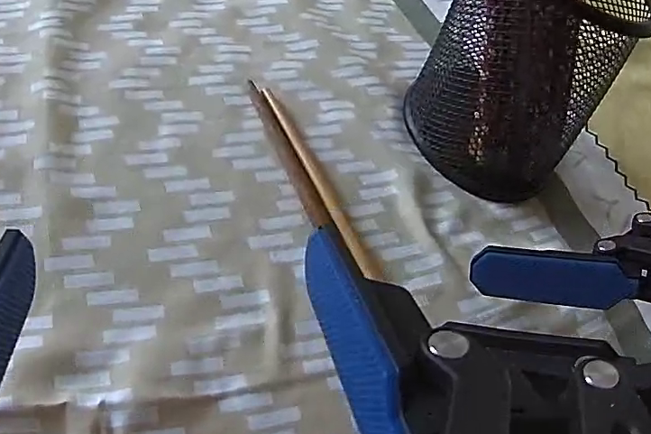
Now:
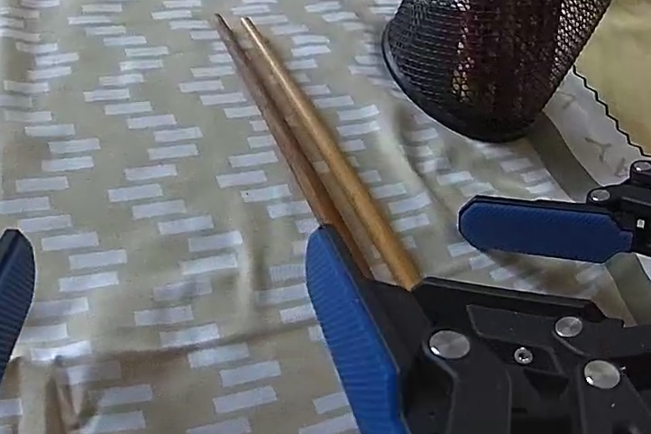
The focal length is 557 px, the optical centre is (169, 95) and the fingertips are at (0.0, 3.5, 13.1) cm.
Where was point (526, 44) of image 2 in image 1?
[538, 110]
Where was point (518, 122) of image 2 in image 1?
[528, 183]
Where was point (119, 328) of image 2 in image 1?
[157, 378]
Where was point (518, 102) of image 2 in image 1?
[530, 166]
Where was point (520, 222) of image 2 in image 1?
[529, 270]
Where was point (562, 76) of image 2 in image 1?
[574, 136]
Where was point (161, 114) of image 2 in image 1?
[196, 178]
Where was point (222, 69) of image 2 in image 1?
[253, 134]
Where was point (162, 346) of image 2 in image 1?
[196, 393]
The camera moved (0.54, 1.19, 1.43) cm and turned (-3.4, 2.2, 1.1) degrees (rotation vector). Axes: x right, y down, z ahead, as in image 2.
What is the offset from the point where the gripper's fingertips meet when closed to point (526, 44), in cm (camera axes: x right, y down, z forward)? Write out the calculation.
In image 1: (538, 110)
Lens distortion: too large to triangulate
Depth ≈ 16.7 cm
Right of the camera ≈ 12.6 cm
Down from the camera ≈ -1.8 cm
From the fingertips = (right, down, depth) - fingertips = (12.6, -1.8, 16.7) - (0.0, 3.5, 13.1) = (12.6, -5.3, 3.6) cm
Between the fingers? no
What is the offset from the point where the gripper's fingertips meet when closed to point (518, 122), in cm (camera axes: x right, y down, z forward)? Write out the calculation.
In image 1: (528, 183)
Lens distortion: too large to triangulate
Depth ≈ 19.3 cm
Right of the camera ≈ 14.1 cm
Down from the camera ≈ 1.1 cm
From the fingertips = (right, down, depth) - fingertips = (14.1, 1.1, 19.3) - (0.0, 3.5, 13.1) = (14.1, -2.4, 6.2) cm
Between the fingers? no
